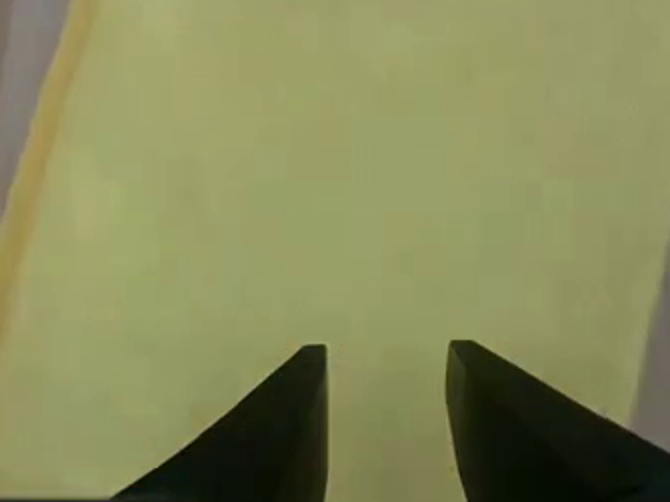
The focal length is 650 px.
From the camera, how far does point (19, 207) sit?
0.160m

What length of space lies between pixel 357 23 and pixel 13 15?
90 mm

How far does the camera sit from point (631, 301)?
0.452ft

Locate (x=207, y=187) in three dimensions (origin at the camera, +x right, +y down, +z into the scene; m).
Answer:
(-0.030, -0.015, 0.152)

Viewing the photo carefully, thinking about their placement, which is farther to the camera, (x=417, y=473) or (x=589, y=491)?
(x=417, y=473)

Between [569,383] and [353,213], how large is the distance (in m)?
0.059

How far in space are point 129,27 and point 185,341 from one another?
0.079 metres

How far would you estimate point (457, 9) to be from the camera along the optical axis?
148 mm

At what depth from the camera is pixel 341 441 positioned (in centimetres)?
14.1

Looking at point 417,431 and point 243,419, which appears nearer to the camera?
point 243,419

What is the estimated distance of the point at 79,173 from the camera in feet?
0.517

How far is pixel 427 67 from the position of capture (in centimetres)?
14.8

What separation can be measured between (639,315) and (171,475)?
110 mm

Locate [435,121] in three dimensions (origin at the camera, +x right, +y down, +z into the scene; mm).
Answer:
(22, -29, 146)

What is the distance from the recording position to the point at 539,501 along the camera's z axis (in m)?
0.070

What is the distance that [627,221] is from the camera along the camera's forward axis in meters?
0.139

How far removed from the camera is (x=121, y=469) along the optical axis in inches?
5.81

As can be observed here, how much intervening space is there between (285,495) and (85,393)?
10.3cm

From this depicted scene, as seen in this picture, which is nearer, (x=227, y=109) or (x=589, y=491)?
(x=589, y=491)

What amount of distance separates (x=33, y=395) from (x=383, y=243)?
0.091 metres

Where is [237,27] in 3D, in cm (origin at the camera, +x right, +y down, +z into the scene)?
(-2.4, -5.4, 15.6)
